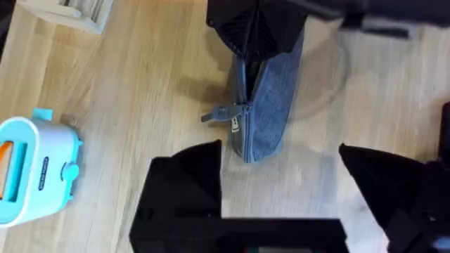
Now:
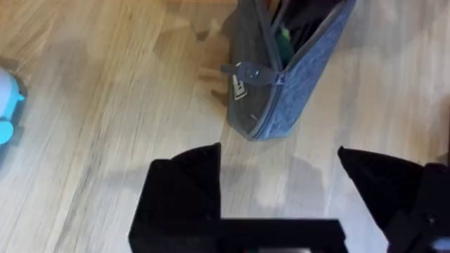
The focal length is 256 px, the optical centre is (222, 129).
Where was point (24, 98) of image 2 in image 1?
[82, 143]
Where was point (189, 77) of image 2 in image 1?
[196, 112]
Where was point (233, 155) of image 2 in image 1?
[236, 172]
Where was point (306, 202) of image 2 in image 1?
[299, 207]
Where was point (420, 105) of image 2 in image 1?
[408, 112]
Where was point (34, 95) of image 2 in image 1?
[88, 139]
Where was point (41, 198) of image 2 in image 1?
[103, 213]
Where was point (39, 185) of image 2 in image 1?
[100, 204]
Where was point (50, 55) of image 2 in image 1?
[95, 108]
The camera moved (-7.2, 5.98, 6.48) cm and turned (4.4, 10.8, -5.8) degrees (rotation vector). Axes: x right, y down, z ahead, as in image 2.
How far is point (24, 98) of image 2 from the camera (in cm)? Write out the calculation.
Same point in image 1: (82, 143)
Lens distortion: small
With the camera's turn undone = (82, 143) rotated by (-4.4, -10.8, 5.8) degrees = (8, 147)
Parallax in y = 147 - 98 = 49 px
Pixels from centre = 147 - 129 = 18 px
Depth = (focal length · move down - pixels from centre · move ahead) / parallax = (256 · 5.98 - 18 · 6.48) / 49 = (1530.88 - 116.64) / 49 = 1414.24 / 49 = 28.9 cm
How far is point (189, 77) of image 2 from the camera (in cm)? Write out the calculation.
Same point in image 1: (196, 112)
Lens distortion: small
With the camera's turn undone = (196, 112) rotated by (-4.4, -10.8, 5.8) degrees = (147, 126)
Parallax in y = 126 - 77 = 49 px
Pixels from centre = 126 - 129 = -3 px
Depth = (focal length · move down - pixels from centre · move ahead) / parallax = (256 · 5.98 - (-3) · 6.48) / 49 = (1530.88 - (-19.44)) / 49 = 1550.32 / 49 = 31.6 cm
